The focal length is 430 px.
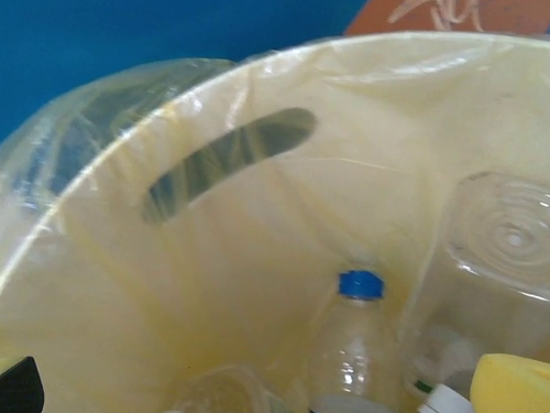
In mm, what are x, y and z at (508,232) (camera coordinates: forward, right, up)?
(217, 114, -13)

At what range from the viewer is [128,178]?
0.16 meters

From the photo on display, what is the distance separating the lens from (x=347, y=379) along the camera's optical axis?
0.902ft

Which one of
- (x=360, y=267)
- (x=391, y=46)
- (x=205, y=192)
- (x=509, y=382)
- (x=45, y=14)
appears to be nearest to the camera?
(x=509, y=382)

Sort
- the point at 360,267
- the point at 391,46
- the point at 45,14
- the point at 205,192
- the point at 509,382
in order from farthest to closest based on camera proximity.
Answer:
the point at 360,267
the point at 205,192
the point at 391,46
the point at 45,14
the point at 509,382

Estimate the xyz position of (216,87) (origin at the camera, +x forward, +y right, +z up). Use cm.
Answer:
(16.2, -2.2, 4.4)

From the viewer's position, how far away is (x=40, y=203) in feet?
0.44

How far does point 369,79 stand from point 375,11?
0.04 m

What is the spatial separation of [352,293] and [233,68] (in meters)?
0.18

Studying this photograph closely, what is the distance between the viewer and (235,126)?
177mm

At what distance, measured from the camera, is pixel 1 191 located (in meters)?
0.14

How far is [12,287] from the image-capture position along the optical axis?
0.13 meters

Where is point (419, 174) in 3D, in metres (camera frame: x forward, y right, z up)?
(0.215, 0.070, 0.015)

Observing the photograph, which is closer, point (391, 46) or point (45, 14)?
point (45, 14)

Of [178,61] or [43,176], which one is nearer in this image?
[43,176]

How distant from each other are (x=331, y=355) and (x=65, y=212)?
20.6 cm

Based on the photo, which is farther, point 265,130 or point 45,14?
point 265,130

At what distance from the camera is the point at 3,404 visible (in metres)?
0.08

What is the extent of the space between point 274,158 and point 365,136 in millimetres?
42

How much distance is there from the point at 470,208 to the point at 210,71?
0.464 ft

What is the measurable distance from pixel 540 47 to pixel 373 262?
157 millimetres

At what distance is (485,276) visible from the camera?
22.0 cm

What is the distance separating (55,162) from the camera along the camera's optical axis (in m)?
0.14
